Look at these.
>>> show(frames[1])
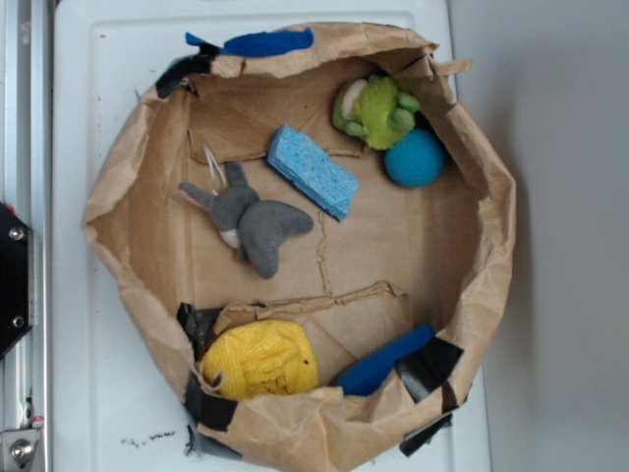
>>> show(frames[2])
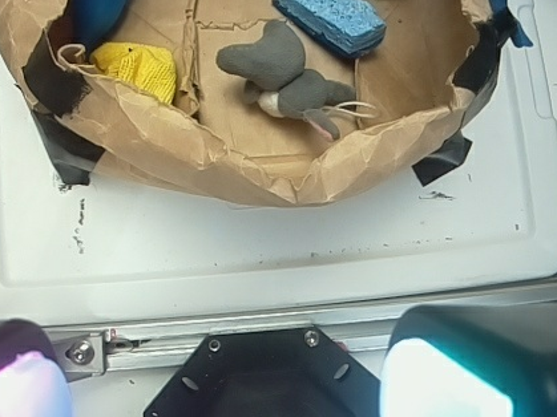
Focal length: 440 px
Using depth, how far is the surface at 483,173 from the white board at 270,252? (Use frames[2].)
5.7 inches
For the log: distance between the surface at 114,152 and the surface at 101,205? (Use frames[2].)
4.1 inches
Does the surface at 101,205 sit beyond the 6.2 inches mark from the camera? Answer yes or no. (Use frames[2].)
yes
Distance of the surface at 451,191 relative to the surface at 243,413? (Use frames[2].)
7.3 inches
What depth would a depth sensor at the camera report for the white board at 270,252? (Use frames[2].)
11.0 inches
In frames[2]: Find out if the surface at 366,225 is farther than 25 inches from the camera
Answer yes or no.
no
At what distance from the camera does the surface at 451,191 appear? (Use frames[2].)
11.5 inches
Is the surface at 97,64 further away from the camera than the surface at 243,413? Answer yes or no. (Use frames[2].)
yes
